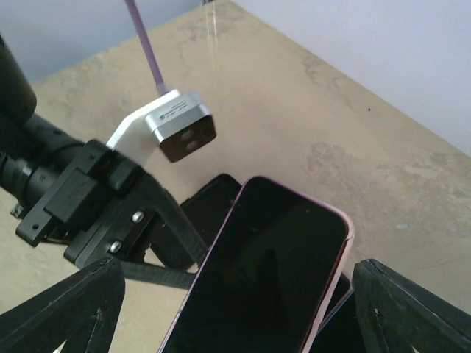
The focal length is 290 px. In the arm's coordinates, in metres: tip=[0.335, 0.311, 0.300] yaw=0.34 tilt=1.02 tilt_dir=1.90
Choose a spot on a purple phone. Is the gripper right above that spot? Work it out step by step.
Purple phone: pixel (259, 296)
Where the gripper would land: (235, 307)
Gap right in the image ≈ 0.014 m
Gap up in the image ≈ 0.006 m
Image right, in the arm's axes = (cos(yaw), sin(yaw)) = (cos(0.34), sin(0.34)) = (0.943, 0.333)
Image up, in the arm's axes = (-sin(yaw), cos(yaw)) = (-0.333, 0.943)
Move = gap right · image right + gap up · image up = 0.014 · (0.943, 0.333) + 0.006 · (-0.333, 0.943) = (0.011, 0.010) m
New position = tip + move = (0.335, 0.311) + (0.011, 0.010) = (0.346, 0.321) m
Length of the move = √(0.011² + 0.010²) = 0.015 m
Lined up (within 0.02 m)? 0.015 < 0.02, so yes
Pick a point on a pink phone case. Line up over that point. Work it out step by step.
Pink phone case: pixel (337, 268)
Where the gripper would land: (235, 307)
Gap right in the image ≈ 0.059 m
Gap up in the image ≈ 0.020 m
Image right, in the arm's axes = (cos(yaw), sin(yaw)) = (cos(0.34), sin(0.34)) = (0.943, 0.333)
Image up, in the arm's axes = (-sin(yaw), cos(yaw)) = (-0.333, 0.943)
Move = gap right · image right + gap up · image up = 0.059 · (0.943, 0.333) + 0.020 · (-0.333, 0.943) = (0.049, 0.039) m
New position = tip + move = (0.335, 0.311) + (0.049, 0.039) = (0.384, 0.350) m
Length of the move = √(0.049² + 0.039²) = 0.063 m
Lined up to begin with (within 0.02 m)? 0.063 ≥ 0.02, so no
